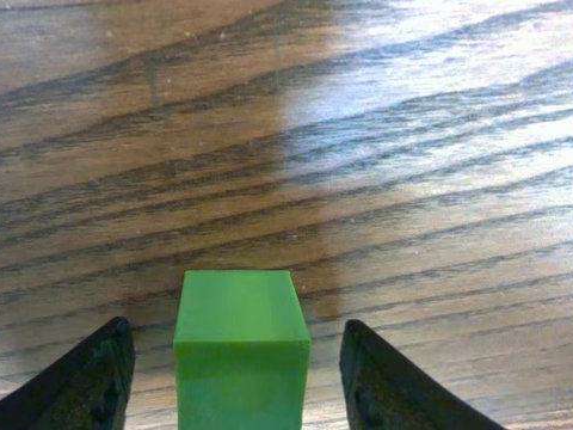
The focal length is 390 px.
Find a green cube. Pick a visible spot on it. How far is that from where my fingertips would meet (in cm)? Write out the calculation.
Where the fingertips would meet: at (240, 339), depth: about 9.9 cm
Green cube: at (242, 338), depth: about 7.5 cm
Forward = object depth - fingertip depth = 7.5 - 9.9 = -2.4 cm
Right of the fingertips: about 0.0 cm
Down from the fingertips: about -0.8 cm
Total distance = sqrt(forward^2 + right^2 + down^2) = sqrt((-2.4)^2 + 0.0^2 + (-0.8)^2) = 2.5 cm
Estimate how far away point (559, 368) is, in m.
0.11
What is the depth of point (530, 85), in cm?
8.3
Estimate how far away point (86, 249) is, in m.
0.09
